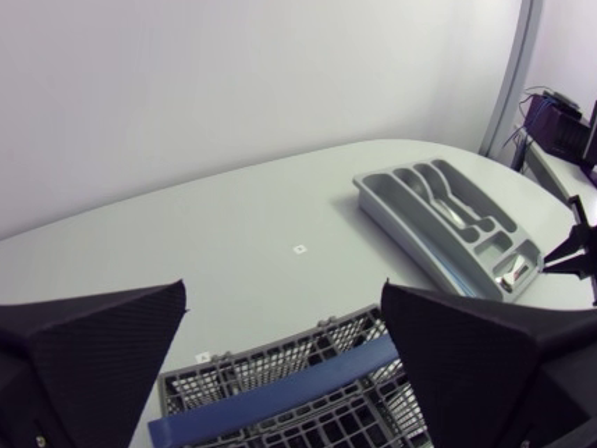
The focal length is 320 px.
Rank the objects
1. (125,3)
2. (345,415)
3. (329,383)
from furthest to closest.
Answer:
(125,3) → (345,415) → (329,383)

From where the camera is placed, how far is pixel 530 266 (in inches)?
20.29

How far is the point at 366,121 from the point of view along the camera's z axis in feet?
2.71

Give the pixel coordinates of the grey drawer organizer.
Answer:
(387, 205)

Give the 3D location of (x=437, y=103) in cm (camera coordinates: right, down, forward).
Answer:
(48.4, -40.7, 95.5)

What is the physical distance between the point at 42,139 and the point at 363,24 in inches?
27.96

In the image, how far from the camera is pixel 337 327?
27.8 cm

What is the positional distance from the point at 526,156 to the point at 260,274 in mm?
1356

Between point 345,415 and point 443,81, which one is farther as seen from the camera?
point 443,81

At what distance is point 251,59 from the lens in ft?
1.77

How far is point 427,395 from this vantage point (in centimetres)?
7.4

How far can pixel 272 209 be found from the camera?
0.58 m

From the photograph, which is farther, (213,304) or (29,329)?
(213,304)

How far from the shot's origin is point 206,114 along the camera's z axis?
0.56 metres

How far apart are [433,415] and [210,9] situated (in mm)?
586

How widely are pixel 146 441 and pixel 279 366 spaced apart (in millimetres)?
197

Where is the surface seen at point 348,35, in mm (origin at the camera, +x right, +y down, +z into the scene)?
(118, -423, 615)

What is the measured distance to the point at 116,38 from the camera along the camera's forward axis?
0.38 metres
